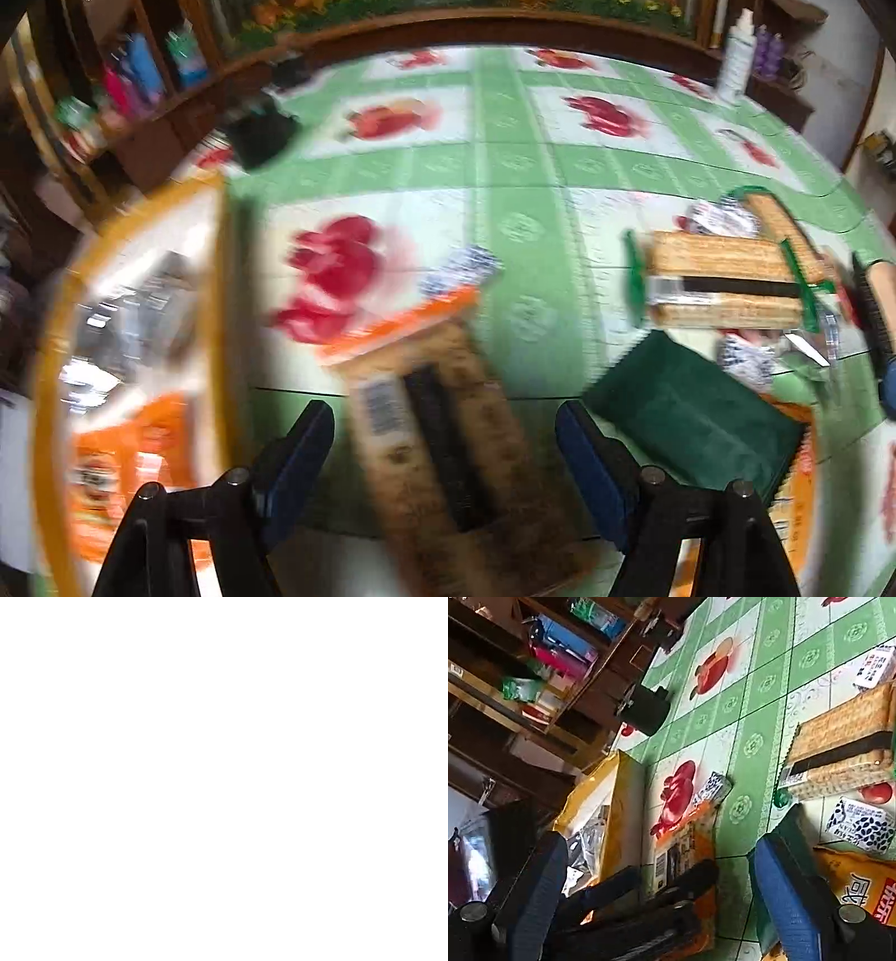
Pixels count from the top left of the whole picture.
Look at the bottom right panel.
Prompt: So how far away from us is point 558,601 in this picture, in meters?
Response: 1.552

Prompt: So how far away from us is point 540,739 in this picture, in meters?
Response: 2.462

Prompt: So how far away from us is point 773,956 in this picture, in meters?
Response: 0.168

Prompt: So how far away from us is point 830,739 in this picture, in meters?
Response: 0.192

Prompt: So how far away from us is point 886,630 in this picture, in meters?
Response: 0.221

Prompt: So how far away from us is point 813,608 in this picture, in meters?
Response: 0.319

